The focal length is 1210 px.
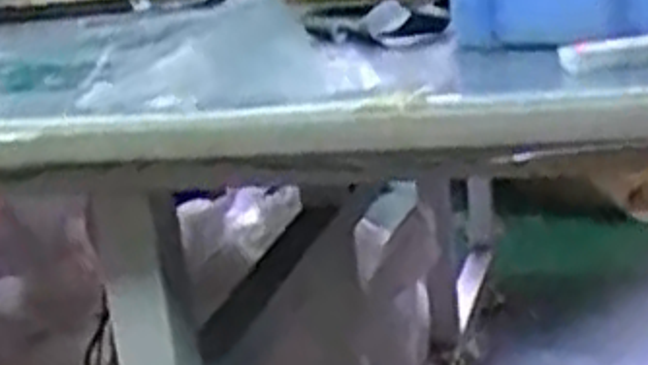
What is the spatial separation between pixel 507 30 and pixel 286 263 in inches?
15.91

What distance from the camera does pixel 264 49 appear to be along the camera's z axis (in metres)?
1.036

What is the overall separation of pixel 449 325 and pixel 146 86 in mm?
1019

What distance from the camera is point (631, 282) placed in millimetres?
2640

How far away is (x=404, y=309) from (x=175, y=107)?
80.6 cm

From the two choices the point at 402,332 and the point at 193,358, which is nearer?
the point at 193,358

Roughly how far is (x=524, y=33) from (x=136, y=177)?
25.6 cm

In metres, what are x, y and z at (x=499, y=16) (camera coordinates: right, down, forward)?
(0.111, -0.105, 0.762)

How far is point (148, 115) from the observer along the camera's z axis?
929mm

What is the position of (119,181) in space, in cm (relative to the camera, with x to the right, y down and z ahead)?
(-12.5, -0.1, 75.9)

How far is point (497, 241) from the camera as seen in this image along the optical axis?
234.3 centimetres

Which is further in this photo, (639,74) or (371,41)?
(371,41)

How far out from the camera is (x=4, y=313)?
83.36 inches

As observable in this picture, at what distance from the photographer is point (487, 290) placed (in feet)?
7.531

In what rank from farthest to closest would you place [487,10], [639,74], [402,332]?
[402,332]
[487,10]
[639,74]

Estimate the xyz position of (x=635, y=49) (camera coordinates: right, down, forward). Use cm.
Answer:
(17.6, -7.5, 67.4)

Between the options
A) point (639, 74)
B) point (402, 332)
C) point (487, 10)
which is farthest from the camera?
point (402, 332)

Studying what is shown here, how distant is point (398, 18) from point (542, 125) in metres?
0.211

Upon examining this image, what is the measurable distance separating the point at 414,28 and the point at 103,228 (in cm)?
25.2

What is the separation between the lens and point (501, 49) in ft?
2.478

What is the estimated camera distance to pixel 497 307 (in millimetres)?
2326

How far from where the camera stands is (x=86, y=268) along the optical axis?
216.9cm

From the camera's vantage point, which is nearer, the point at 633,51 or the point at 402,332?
the point at 633,51
